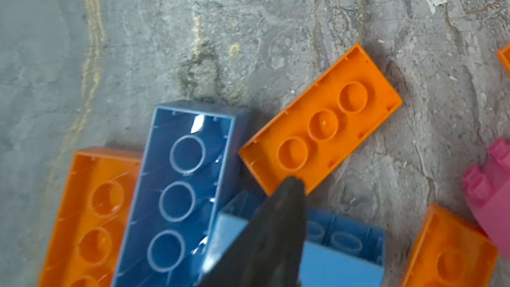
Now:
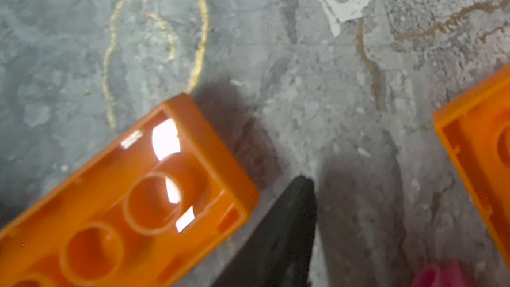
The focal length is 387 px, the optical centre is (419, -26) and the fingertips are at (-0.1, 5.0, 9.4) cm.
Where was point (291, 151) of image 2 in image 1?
[413, 78]
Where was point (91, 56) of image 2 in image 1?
[304, 29]
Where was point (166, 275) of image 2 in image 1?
[354, 143]
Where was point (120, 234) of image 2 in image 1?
[336, 114]
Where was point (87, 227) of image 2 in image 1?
[320, 111]
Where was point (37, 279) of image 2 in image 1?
[296, 138]
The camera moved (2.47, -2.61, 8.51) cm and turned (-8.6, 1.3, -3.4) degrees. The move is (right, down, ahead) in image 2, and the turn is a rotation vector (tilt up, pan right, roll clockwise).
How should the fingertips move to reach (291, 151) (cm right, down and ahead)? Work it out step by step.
In image 1: (413, 78)
Lens distortion: small
Without the rotation = (413, 78) rotated by (8.6, -1.3, 3.4) degrees = (400, 17)
Disparity in y = 17 − 151 = -134 px
Pixels from centre = 17 − (-26) = 43 px
Depth = (focal length × move down − pixels from centre × move ahead) ÷ disparity = (387 × (-2.61) − 43 × 8.51) ÷ (-134) = (-1010.07 − 365.93) ÷ (-134) = -1376 ÷ (-134) = 10.3 cm
Right of the camera ≈ -3.4 cm
Down from the camera ≈ 4.4 cm
From the fingertips = (right, down, depth) − fingertips = (-3.4, 4.4, 10.3) − (-0.1, 5.0, 9.4) = (-3.3, -0.6, 0.9) cm
Between the fingers? maybe
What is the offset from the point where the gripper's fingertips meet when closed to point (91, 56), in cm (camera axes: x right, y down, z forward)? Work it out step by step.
In image 1: (304, 29)
Lens distortion: small
Without the rotation = (304, 29) rotated by (8.6, -1.3, 3.4) degrees = (294, -36)
Disparity in x = 294 − 91 = 203 px
Pixels from centre = 294 − 419 = -125 px
Depth = (focal length × move right − pixels from centre × move ahead) ÷ disparity = (387 × 2.47 − (-125) × 8.51) ÷ 203 = (955.89 − (-1063.75)) ÷ 203 = 2019.64 ÷ 203 = 9.9 cm
Right of the camera = (x − centre x) × depth ÷ focal length = (91 − 419) × 9.9 ÷ 387 = -8.4 cm
Down from the camera = (y − centre y) × depth ÷ focal length = (56 − (-26)) × 9.9 ÷ 387 = 2.1 cm
From the fingertips = (right, down, depth) − fingertips = (-8.4, 2.1, 9.9) − (-0.1, 5.0, 9.4) = (-8.3, -2.9, 0.5) cm
Between the fingers? no
